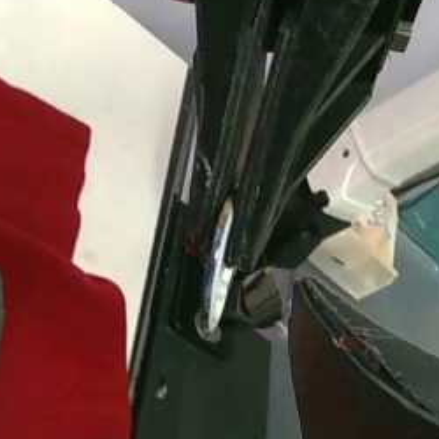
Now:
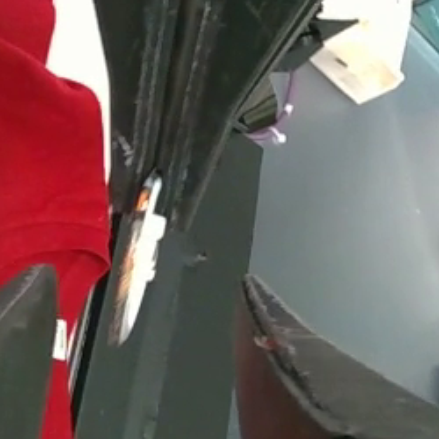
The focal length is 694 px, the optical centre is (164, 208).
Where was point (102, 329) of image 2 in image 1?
out of view
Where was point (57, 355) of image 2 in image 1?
out of view
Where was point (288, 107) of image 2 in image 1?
[292, 304]
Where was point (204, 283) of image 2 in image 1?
out of view
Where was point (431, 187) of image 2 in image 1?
hidden
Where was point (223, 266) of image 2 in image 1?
out of view
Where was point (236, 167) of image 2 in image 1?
[247, 360]
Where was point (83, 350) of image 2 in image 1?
out of view
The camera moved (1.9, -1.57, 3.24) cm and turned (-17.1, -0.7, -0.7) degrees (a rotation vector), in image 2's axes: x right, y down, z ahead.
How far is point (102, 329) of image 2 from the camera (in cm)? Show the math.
Same point in image 1: out of view, so can't triangulate
Depth by eye ≈ 46.0 cm
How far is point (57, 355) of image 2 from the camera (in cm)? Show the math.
Same point in image 1: out of view, so can't triangulate
Depth by eye ≈ 42.3 cm
